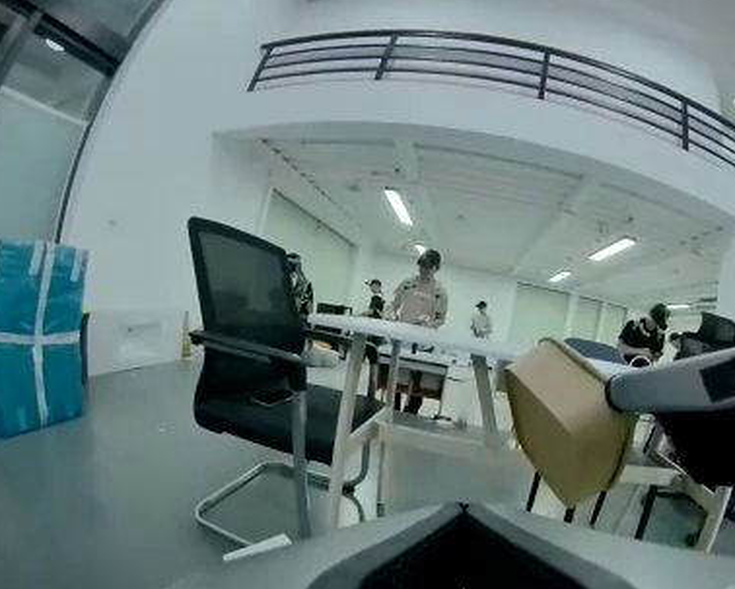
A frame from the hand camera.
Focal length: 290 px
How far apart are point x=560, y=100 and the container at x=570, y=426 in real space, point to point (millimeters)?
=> Approx. 3186 mm.
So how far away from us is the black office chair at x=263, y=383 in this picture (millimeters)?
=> Approx. 1034 mm.
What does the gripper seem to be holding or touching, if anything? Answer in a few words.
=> A tan, box-like container
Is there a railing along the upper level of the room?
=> Yes, a dark railing runs along the upper level.
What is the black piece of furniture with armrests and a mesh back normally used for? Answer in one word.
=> Sitting
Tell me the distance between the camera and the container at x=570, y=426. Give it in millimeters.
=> Approx. 141 mm.
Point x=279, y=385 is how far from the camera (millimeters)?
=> Approx. 1078 mm.
